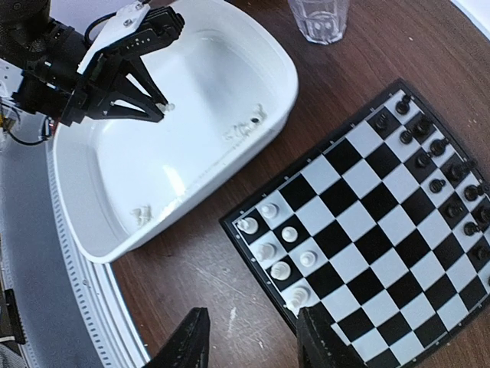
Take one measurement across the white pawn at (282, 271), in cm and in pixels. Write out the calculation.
Actual span: about 2.0 cm
Opposite edges: (271, 271), (290, 271)
Span in pixels = 290 - 271 = 19 px
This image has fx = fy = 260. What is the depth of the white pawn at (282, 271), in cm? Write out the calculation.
Distance = focal length * actual span / span in pixels = 260 * 2.0 / 19 = 27.4 cm
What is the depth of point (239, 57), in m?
0.35
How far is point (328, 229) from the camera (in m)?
0.26
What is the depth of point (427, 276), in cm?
21.8
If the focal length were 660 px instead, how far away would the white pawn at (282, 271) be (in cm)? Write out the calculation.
Distance = focal length * actual span / span in pixels = 660 * 2.0 / 19 = 69.5 cm
